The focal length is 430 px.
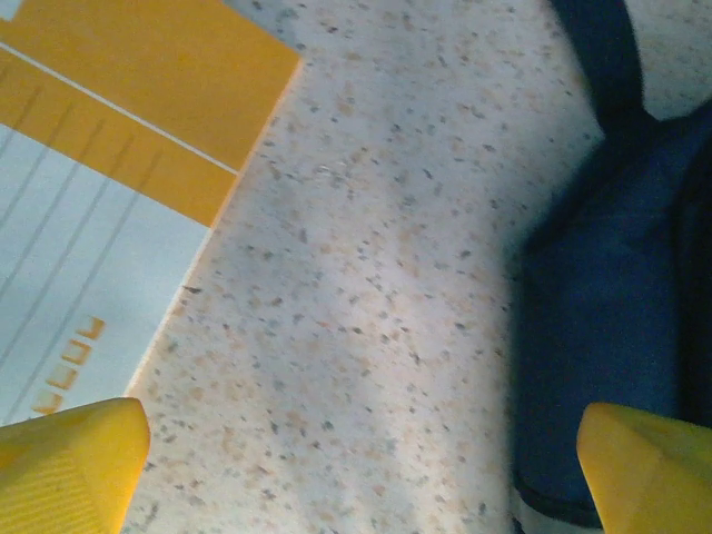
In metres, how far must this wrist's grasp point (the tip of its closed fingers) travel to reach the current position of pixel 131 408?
0.048

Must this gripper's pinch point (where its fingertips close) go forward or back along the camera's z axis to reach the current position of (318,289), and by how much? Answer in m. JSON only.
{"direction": "forward", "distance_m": 0.043}

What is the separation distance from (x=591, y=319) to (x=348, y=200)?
0.269ft

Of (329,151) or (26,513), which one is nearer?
(26,513)

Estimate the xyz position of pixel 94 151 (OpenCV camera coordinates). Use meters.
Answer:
(-0.070, -0.031, 0.115)

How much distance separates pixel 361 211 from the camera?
141mm

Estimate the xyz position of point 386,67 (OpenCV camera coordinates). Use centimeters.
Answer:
(1.0, -6.7, 14.4)

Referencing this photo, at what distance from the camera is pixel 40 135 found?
111 mm

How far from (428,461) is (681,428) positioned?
0.086m

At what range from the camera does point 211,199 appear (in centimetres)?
12.4

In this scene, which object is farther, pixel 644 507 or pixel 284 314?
pixel 284 314

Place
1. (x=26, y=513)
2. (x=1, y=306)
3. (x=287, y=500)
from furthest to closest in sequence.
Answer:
1. (x=287, y=500)
2. (x=1, y=306)
3. (x=26, y=513)

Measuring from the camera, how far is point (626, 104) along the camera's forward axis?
0.172m

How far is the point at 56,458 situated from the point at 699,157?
17.7 cm

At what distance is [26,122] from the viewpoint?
4.35 inches

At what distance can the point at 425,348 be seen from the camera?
147 millimetres

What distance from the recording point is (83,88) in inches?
4.52

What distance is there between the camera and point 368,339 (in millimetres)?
141

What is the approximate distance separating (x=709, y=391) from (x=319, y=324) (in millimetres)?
114

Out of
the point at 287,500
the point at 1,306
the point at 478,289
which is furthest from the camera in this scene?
the point at 478,289

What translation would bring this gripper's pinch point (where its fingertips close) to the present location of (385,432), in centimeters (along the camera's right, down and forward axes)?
(0.8, 2.0, 4.9)

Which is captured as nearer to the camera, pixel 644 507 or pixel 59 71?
pixel 644 507

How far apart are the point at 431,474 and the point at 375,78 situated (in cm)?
13.5

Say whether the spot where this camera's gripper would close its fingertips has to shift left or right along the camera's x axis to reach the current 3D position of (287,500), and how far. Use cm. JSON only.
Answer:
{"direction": "left", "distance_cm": 2.2}

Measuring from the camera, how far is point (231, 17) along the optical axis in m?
0.127

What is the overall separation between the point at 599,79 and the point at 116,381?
0.201 metres

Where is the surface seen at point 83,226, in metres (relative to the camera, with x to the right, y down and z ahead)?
(-0.073, -0.011, 0.115)
